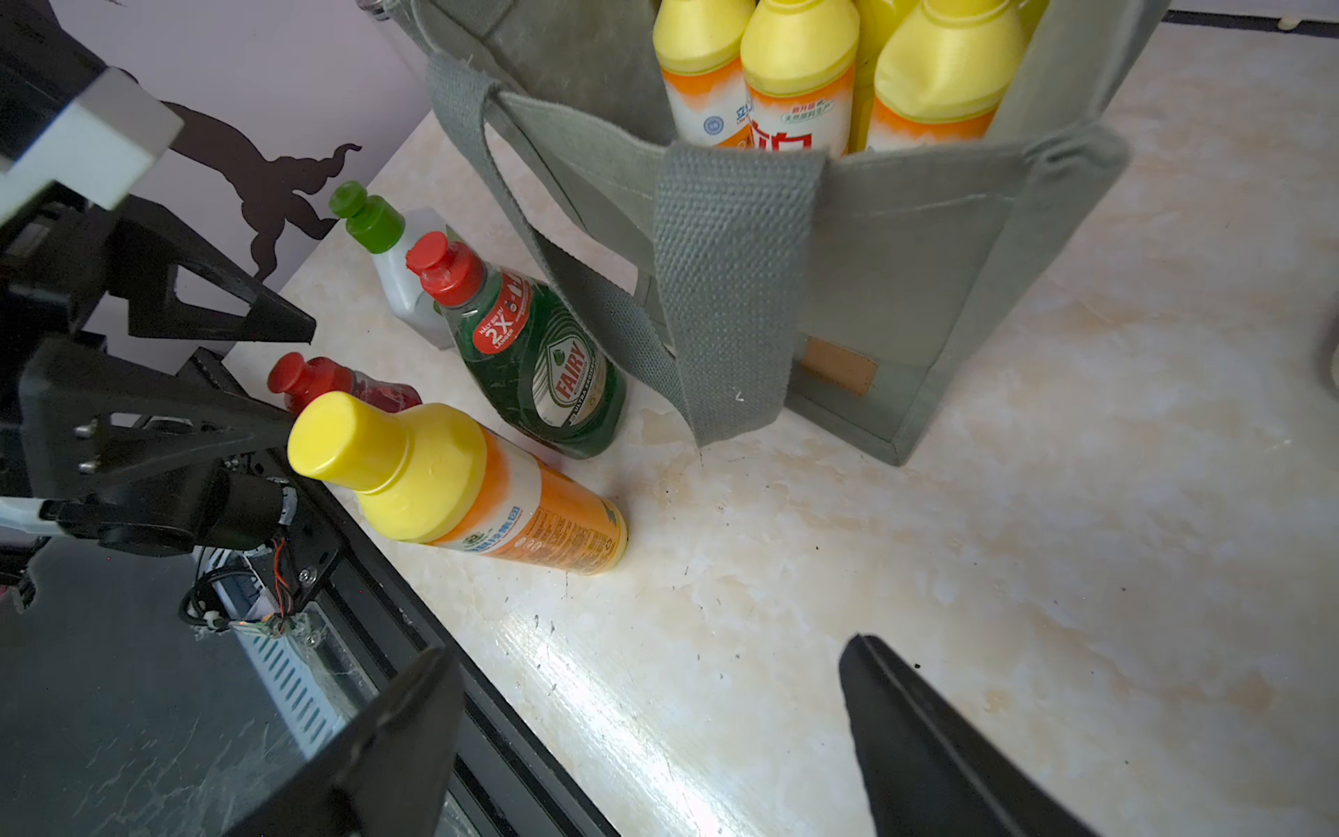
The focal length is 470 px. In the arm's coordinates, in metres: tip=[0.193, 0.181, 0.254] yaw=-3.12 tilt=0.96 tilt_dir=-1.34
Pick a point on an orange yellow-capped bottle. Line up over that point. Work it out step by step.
Orange yellow-capped bottle: pixel (448, 486)
Where the gripper would land: (760, 661)
Gap right in the image: about -0.095 m
Gap up in the image: about 0.056 m
Image right, in the arm's axes = (cos(yaw), sin(yaw)) = (cos(-3.12), sin(-3.12)) = (-1.000, -0.022)
Image up, in the arm's axes = (-sin(yaw), cos(yaw)) = (0.022, -1.000)
Move = gap right * image right + gap up * image up = -0.095 * (-1.000, -0.022) + 0.056 * (0.022, -1.000) = (0.096, -0.054) m
New position = tip + move = (0.193, 0.181) + (0.096, -0.054) = (0.289, 0.127) m
Distance to move = sqrt(0.096^2 + (-0.054)^2) = 0.110 m
Lined up before moving (within 0.02 m)? 0.110 >= 0.02, so no
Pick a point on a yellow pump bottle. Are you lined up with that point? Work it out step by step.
Yellow pump bottle: pixel (802, 36)
Where the gripper would land: (760, 661)
Gap right in the image: about 0.058 m
Gap up in the image: about 0.229 m
Image right, in the arm's axes = (cos(yaw), sin(yaw)) = (cos(-3.12), sin(-3.12)) = (-1.000, -0.022)
Image up, in the arm's axes = (-sin(yaw), cos(yaw)) = (0.022, -1.000)
Move = gap right * image right + gap up * image up = 0.058 * (-1.000, -0.022) + 0.229 * (0.022, -1.000) = (-0.053, -0.230) m
New position = tip + move = (0.193, 0.181) + (-0.053, -0.230) = (0.140, -0.049) m
Distance to move = sqrt((-0.053)^2 + (-0.230)^2) = 0.236 m
Lined up (within 0.02 m)? 0.236 >= 0.02, so no
